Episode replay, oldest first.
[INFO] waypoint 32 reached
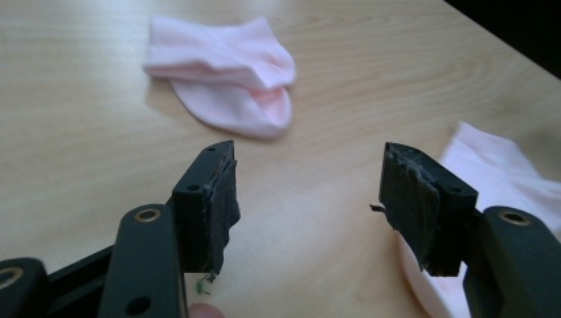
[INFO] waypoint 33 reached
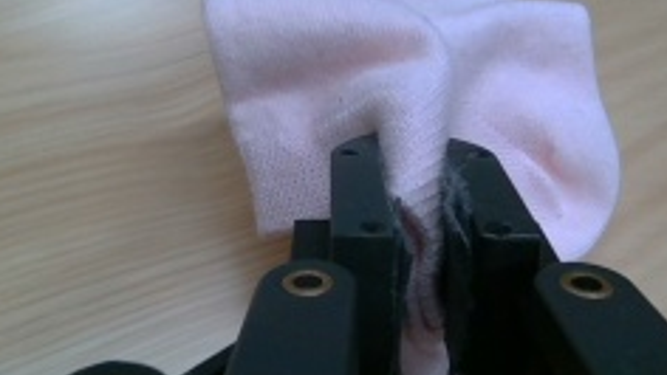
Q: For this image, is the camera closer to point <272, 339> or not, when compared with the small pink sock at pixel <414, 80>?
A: Yes
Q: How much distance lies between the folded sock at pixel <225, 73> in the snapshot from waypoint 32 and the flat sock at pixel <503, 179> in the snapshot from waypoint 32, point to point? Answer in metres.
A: 0.206
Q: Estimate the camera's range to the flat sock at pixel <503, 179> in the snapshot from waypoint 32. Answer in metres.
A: 0.205
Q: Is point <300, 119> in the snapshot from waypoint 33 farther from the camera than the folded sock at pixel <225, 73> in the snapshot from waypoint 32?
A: No
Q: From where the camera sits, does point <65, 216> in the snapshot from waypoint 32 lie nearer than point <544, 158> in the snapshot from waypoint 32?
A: Yes
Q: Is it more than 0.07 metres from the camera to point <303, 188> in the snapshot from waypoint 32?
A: Yes
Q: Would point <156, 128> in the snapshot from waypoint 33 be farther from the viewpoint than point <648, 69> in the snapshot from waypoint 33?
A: No
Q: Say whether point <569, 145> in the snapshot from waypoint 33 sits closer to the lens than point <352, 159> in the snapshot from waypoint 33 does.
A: No
